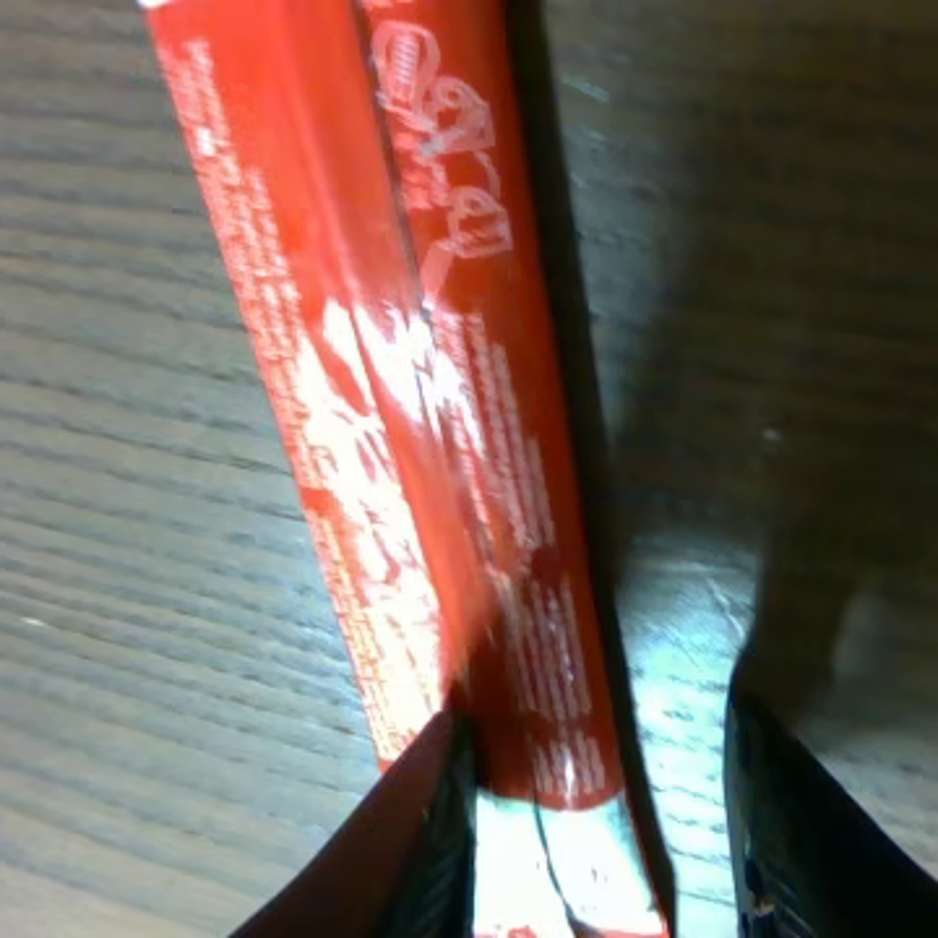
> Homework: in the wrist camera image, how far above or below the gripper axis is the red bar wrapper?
Should be 68 mm up.
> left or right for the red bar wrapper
From what I can see, left.
